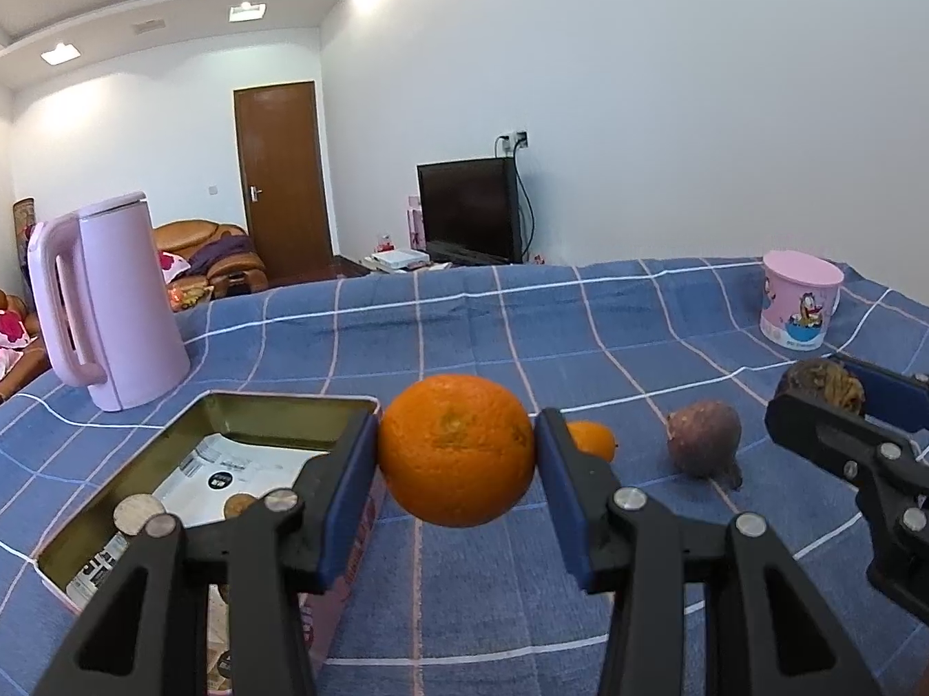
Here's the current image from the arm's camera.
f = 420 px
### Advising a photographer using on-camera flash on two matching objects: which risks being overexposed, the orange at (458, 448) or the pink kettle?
the orange

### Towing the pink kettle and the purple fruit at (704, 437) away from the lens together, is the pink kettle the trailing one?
no

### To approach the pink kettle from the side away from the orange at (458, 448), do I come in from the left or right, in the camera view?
left

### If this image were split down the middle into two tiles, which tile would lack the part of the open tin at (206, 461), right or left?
right

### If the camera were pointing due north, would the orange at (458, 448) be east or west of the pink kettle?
east

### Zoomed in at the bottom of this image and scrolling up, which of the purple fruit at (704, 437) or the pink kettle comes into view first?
the purple fruit

